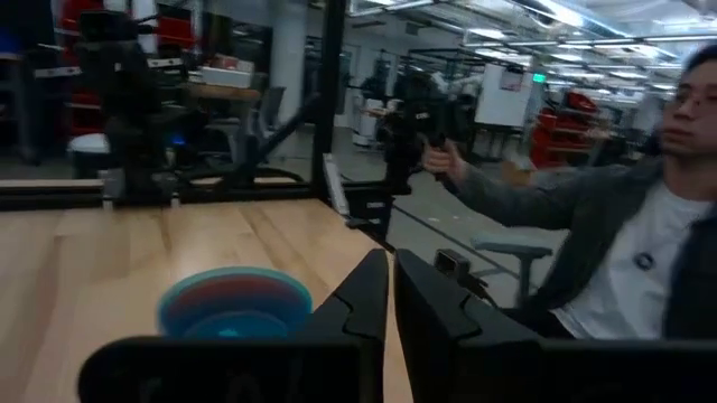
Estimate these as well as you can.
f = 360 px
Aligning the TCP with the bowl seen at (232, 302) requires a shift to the left.
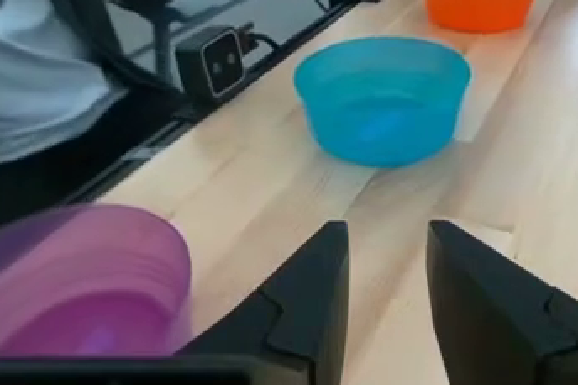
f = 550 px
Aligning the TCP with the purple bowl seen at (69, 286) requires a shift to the left.
